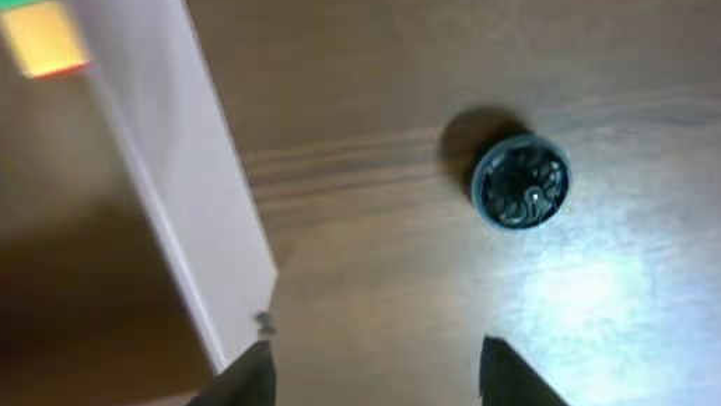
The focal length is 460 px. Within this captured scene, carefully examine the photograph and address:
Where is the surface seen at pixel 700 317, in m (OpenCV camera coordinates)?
(0.220, 0.074, 0.289)

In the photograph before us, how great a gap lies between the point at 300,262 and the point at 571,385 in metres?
0.20

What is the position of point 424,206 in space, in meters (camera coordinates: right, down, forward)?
(0.037, 0.002, 0.257)

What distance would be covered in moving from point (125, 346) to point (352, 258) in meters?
0.13

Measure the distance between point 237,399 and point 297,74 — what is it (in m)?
0.19

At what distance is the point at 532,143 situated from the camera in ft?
0.75

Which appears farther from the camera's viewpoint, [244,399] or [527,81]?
[527,81]

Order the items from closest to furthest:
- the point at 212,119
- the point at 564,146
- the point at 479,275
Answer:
1. the point at 212,119
2. the point at 564,146
3. the point at 479,275

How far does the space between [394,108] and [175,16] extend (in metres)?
0.11

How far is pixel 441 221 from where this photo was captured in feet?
0.85

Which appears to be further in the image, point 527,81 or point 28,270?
point 28,270

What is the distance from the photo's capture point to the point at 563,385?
0.30 m

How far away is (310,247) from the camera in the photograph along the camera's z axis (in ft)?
0.86

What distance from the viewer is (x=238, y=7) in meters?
0.22

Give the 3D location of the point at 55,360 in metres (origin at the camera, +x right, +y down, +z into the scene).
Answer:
(-0.167, 0.086, 0.249)

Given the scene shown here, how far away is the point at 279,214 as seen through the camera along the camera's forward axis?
0.26 meters

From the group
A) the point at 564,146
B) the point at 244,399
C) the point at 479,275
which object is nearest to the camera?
the point at 244,399

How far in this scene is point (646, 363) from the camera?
30.0 centimetres

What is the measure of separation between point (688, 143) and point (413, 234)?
16.2cm

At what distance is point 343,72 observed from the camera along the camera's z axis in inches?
9.09

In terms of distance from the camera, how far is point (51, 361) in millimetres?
248

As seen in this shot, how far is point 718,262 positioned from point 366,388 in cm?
23.5

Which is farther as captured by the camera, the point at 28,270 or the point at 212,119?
the point at 28,270
